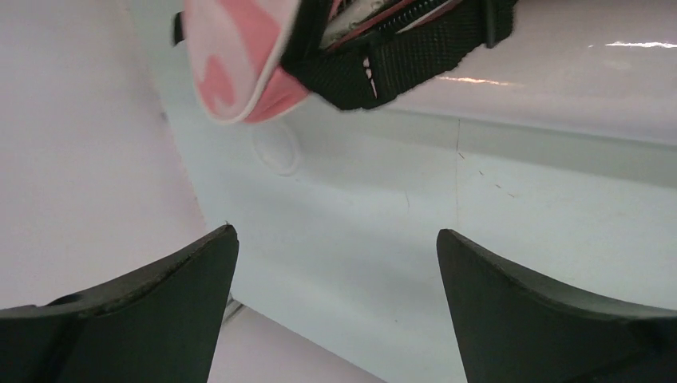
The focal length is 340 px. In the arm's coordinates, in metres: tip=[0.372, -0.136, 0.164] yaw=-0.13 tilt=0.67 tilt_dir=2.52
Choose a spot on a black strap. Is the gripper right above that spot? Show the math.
Black strap: at (424, 52)
Going straight down, the gripper lands at: (452, 126)
Offset right in the image ≈ 0.018 m, after correcting for the viewing angle (in raw pixels, the point is left of the landing spot)
Offset up in the image ≈ 0.071 m
Image right, in the arm's axes = (cos(yaw), sin(yaw)) = (cos(-0.13), sin(-0.13)) = (0.992, -0.130)
Image up, in the arm's axes = (-sin(yaw), cos(yaw)) = (0.130, 0.992)
Move = offset right × image right + offset up × image up = 0.018 × (0.992, -0.130) + 0.071 × (0.130, 0.992) = (0.027, 0.068) m
Goal = tip + move = (0.372, -0.136) + (0.027, 0.068) = (0.399, -0.068) m
Distance to move = √(0.027² + 0.068²) = 0.073 m
Lined up (within 0.02 m)? 0.073 ≥ 0.02, so no
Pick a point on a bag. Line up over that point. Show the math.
Bag: at (264, 60)
Going straight down, the gripper lands at: (452, 126)
Offset right in the image ≈ -0.037 m
Offset up in the image ≈ 0.067 m
Image right, in the arm's axes = (cos(yaw), sin(yaw)) = (cos(-0.13), sin(-0.13)) = (0.992, -0.130)
Image up, in the arm's axes = (-sin(yaw), cos(yaw)) = (0.130, 0.992)
Move = offset right × image right + offset up × image up = -0.037 × (0.992, -0.130) + 0.067 × (0.130, 0.992) = (-0.028, 0.071) m
Goal = tip + move = (0.372, -0.136) + (-0.028, 0.071) = (0.344, -0.065) m
Distance to move = √((-0.028)² + 0.071²) = 0.076 m
Lined up before the move (within 0.02 m)? 0.076 ≥ 0.02, so no
